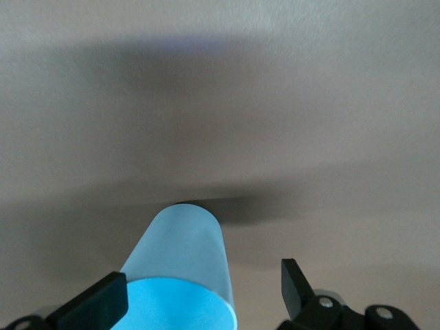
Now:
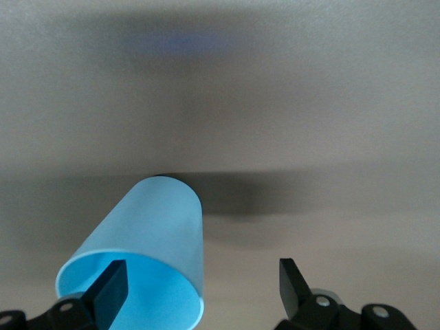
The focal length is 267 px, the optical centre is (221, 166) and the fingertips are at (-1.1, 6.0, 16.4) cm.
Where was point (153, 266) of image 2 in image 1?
[180, 286]
